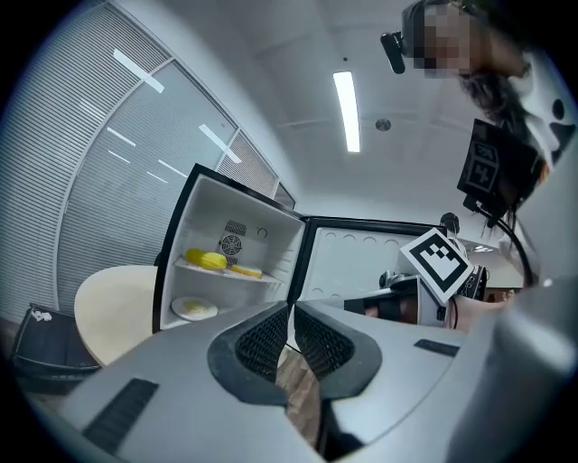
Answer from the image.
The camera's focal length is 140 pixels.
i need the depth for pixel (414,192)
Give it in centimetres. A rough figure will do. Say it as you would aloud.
Two hundred nine centimetres
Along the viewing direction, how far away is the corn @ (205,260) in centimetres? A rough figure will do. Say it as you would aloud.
Thirty-five centimetres
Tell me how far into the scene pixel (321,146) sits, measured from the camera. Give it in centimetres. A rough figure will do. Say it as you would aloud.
Two hundred fifty-three centimetres
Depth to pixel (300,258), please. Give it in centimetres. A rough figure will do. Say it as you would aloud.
Forty-six centimetres
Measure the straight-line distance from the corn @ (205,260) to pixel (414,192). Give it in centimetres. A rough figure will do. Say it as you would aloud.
Three hundred thirty-one centimetres
